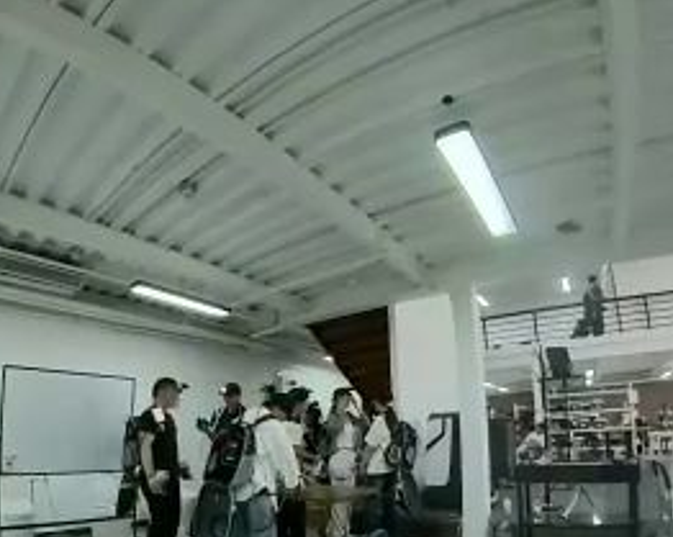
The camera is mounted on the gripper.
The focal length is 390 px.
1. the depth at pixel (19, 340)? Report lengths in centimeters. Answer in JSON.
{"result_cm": 348.4}
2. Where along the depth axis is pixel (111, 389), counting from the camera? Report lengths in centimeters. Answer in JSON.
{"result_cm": 328.4}
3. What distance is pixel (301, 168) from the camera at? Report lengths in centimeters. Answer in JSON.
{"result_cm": 271.8}
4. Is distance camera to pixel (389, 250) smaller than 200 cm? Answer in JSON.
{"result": false}
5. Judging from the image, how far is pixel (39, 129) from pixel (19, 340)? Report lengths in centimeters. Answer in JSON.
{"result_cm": 258.4}
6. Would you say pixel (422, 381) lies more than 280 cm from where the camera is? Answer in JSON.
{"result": true}
